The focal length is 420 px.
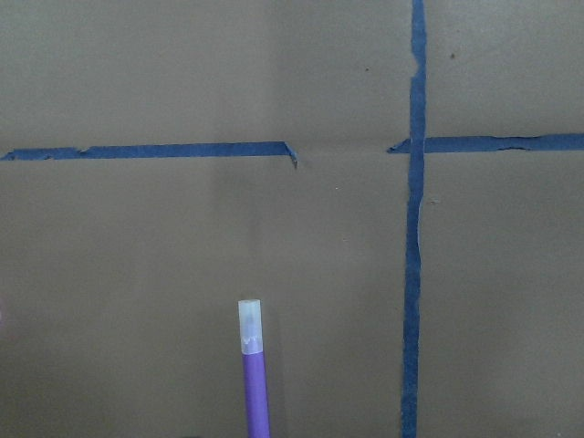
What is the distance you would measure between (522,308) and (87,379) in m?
0.329

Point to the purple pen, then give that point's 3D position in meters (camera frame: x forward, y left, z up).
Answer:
[254,376], at (0.292, 0.027, -0.110)

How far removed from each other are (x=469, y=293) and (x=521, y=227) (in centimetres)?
5.2

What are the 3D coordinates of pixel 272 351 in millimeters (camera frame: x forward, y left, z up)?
(302, 15, -96)

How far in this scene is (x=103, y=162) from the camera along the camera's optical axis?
34.3 cm

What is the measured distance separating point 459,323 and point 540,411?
0.228 feet

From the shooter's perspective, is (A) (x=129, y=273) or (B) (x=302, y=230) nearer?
(B) (x=302, y=230)

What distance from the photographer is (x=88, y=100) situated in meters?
0.349

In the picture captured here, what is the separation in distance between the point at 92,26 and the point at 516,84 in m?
0.326

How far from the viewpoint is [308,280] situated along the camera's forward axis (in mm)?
297

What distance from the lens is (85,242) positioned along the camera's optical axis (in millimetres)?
347

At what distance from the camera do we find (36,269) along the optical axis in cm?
35.9

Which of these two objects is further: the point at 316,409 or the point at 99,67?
the point at 99,67

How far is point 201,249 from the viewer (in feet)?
1.046

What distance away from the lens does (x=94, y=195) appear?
345mm

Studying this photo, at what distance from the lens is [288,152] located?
11.90 inches

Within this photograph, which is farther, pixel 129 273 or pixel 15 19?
pixel 15 19

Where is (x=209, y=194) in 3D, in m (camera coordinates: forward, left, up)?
(0.318, 0.063, 0.017)
